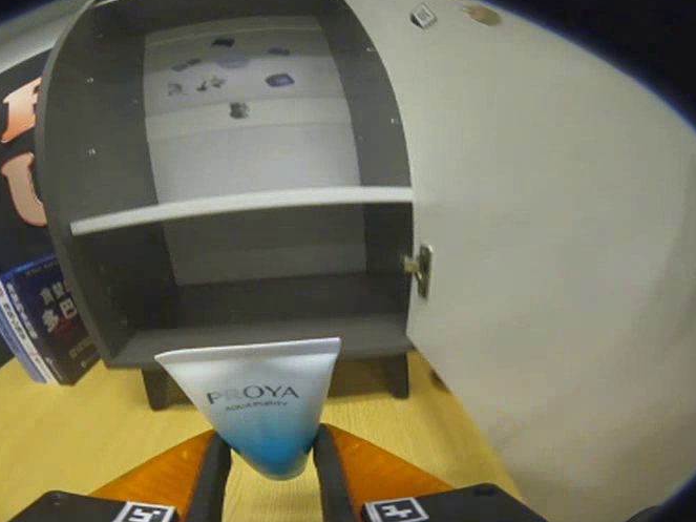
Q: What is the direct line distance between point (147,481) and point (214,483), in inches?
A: 0.9 inches
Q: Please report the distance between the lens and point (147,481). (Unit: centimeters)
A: 7.7 centimeters
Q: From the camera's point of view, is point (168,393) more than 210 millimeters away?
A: yes
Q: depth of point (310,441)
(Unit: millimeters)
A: 121 millimeters
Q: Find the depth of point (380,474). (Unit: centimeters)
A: 9.8 centimeters
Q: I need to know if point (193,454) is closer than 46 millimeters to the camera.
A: no
